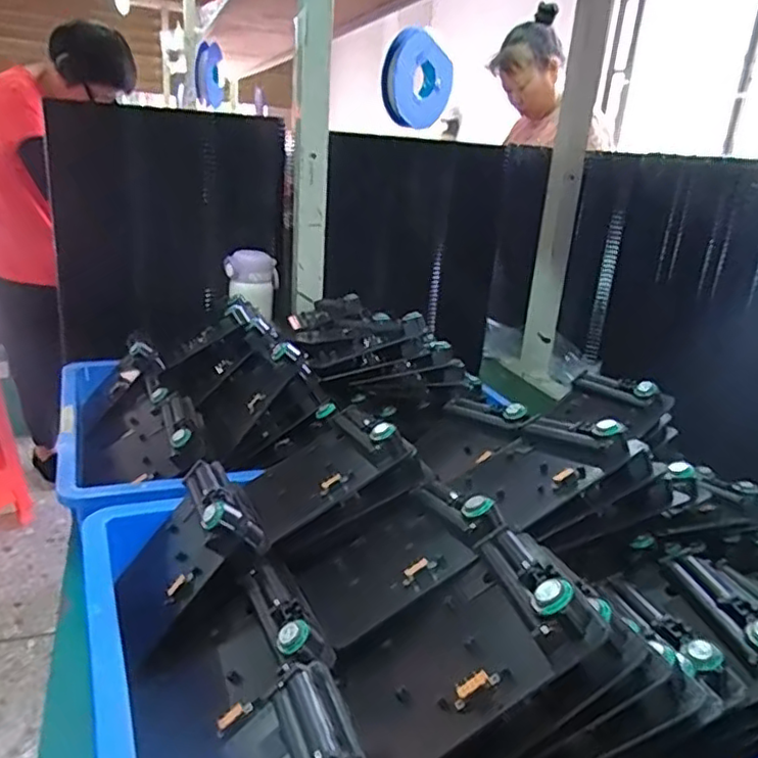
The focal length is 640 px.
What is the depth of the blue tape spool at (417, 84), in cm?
147.1
